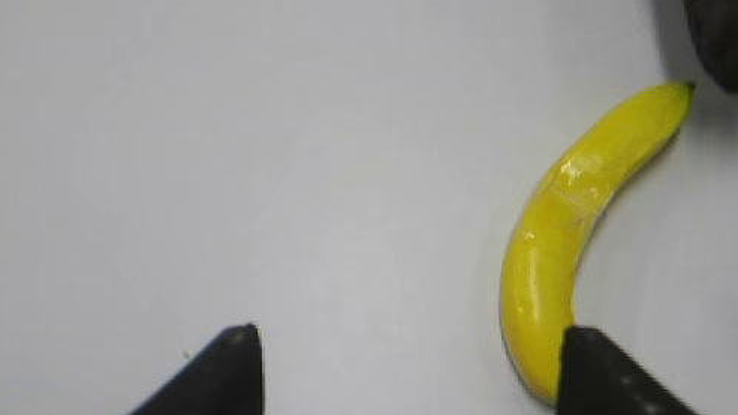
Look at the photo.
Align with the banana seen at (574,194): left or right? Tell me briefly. That's right.
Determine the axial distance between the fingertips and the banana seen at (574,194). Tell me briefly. 9.7 inches.
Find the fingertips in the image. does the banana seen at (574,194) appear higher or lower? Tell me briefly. In the image, the banana seen at (574,194) appears higher than the fingertips.
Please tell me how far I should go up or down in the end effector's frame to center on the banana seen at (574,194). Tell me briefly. It's 2.5 inches down in the gripper's frame.
